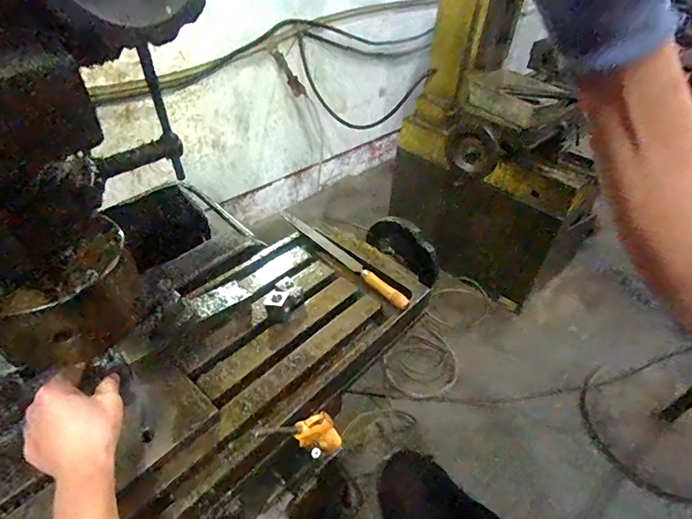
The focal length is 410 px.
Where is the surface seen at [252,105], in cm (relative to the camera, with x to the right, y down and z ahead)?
(-38.8, -63.7, 171.0)

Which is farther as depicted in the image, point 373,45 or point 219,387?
point 373,45

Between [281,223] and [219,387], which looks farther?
[281,223]

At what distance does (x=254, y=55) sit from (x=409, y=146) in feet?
2.31

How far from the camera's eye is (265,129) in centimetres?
181.6

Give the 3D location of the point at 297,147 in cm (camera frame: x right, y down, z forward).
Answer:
(-23.5, -54.3, 200.9)

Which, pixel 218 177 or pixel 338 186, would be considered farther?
pixel 338 186

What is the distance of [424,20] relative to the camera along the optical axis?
6.612 ft

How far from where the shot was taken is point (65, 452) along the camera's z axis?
0.33 m

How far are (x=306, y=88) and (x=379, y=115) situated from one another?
64.8 cm

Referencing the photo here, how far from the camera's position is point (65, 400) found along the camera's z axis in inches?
14.48

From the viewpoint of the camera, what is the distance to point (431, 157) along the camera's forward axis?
5.604 feet

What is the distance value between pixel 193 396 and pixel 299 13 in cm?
164.7

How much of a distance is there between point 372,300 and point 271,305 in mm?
147

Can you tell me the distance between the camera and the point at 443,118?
5.382 feet

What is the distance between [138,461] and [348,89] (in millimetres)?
1958

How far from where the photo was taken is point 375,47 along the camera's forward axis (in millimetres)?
2170

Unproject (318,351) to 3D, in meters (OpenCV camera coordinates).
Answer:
(-0.035, 0.115, 0.516)

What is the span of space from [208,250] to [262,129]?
1319mm

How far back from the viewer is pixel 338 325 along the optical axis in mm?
542

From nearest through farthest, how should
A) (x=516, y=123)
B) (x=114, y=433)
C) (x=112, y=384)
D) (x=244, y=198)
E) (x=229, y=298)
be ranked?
1. (x=114, y=433)
2. (x=112, y=384)
3. (x=229, y=298)
4. (x=516, y=123)
5. (x=244, y=198)

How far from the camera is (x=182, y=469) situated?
0.41m

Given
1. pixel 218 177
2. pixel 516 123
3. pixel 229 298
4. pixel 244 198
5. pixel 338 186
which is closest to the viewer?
pixel 229 298
